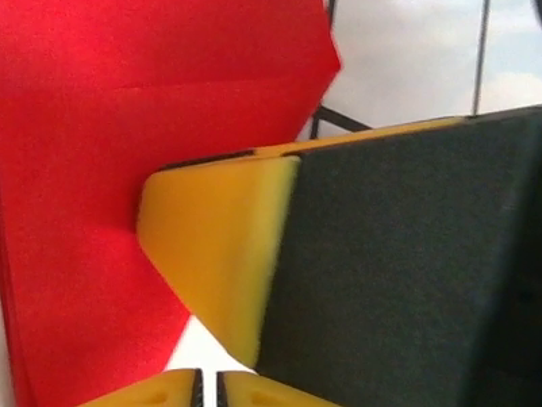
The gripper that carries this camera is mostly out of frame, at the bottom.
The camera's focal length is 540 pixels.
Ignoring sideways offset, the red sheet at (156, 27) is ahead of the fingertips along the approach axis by 2 inches.
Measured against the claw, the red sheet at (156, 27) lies left.
